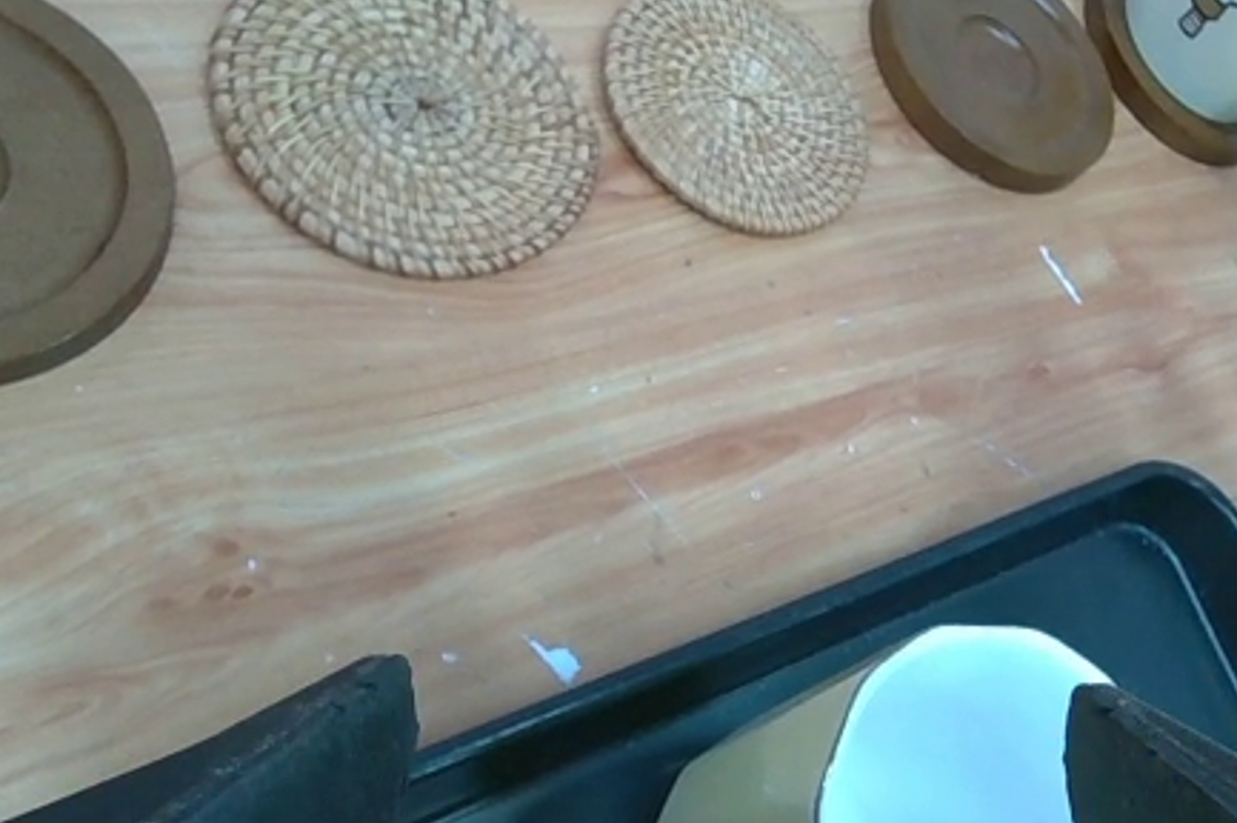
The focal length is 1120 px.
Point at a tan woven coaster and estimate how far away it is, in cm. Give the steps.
Pixel: (389, 104)
Edge pixels: (221, 23), (584, 204)
Span in the image = √((584 - 221)² + (204 - 23)²) = 406 px
Actual span ≈ 10.7 cm
Distance from the camera = focal length × actual span / span in the image = 1120 × 10.7 / 406 = 29.5 cm
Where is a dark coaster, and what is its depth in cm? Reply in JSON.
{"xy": [992, 67], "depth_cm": 43.0}
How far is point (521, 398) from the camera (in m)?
0.308
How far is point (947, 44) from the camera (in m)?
0.419
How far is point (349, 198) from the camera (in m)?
0.297
